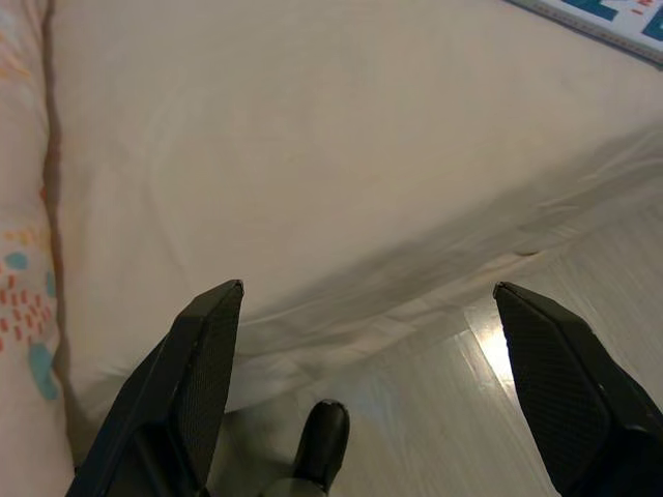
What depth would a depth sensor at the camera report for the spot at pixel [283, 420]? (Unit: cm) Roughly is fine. Close to 71 cm.
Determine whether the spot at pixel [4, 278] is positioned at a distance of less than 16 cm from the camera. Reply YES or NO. NO
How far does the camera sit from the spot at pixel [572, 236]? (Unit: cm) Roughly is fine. 46 cm or so.
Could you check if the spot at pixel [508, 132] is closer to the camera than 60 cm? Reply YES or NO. YES
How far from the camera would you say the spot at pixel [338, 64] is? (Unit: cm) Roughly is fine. Looks like 36 cm.
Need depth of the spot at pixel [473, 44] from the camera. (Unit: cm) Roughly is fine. Depth: 34 cm.
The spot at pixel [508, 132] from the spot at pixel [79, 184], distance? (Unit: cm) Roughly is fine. Close to 34 cm.
